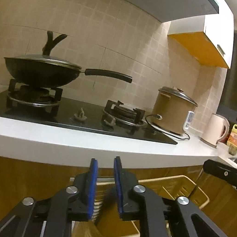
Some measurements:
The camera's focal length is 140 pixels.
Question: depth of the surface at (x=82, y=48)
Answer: The camera is 746 mm from the surface at (x=82, y=48).

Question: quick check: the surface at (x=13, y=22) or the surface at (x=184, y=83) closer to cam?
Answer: Going with the surface at (x=13, y=22).

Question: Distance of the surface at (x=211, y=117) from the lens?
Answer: It's about 955 mm away.

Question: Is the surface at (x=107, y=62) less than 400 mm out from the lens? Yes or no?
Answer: No.

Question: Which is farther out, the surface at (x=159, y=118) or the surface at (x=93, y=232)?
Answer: That would be the surface at (x=159, y=118).

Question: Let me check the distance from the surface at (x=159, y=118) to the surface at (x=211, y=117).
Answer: approx 522 mm

